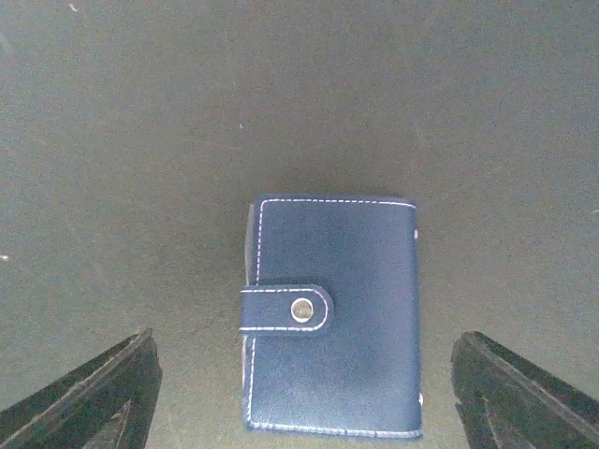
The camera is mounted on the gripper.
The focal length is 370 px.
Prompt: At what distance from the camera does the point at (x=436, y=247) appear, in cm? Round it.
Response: 19 cm

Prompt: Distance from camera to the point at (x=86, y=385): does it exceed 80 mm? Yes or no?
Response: no

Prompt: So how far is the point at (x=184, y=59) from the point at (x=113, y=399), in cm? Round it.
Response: 20 cm

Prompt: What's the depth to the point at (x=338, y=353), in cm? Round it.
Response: 16 cm

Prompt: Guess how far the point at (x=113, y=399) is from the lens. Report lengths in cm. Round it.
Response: 7 cm

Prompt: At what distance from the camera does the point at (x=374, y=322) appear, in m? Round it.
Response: 0.16 m

